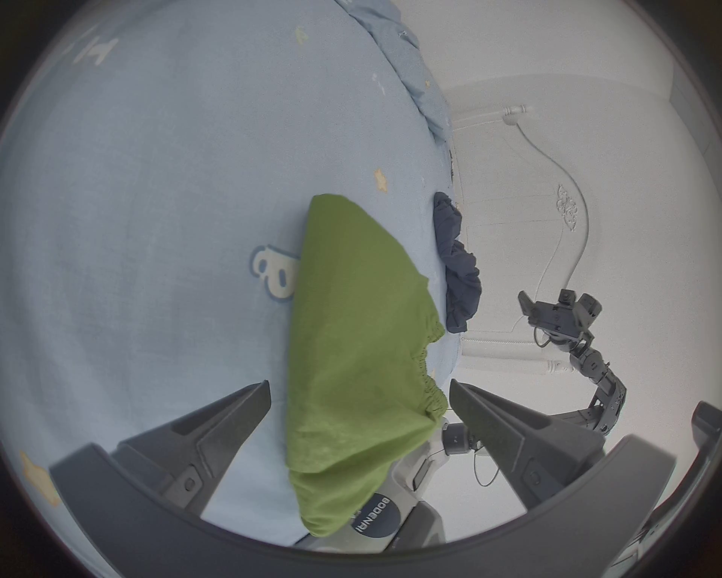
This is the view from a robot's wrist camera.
Which one is less deep in the scene, the surface at (517, 368) or the surface at (449, 150)?
The surface at (517, 368).

what is distance of the surface at (267, 227) to the camera
Use centimetres.
11.9 centimeters.

Tell me the distance between the camera and the surface at (471, 353). Use centimetres.
78.3 centimeters.

In the actual world, the surface at (319, 122) is how far from the surface at (267, 227)? Use centimetres.
12.9 centimeters.

Depth reading at the surface at (295, 456)? Use centimetres.
11.0 centimeters.

Verify: the surface at (319, 122) has smaller depth from the camera than the surface at (241, 126).
No.

how far is the surface at (471, 353) from the surface at (449, 150) in real life
Use centimetres.
105.8 centimeters.

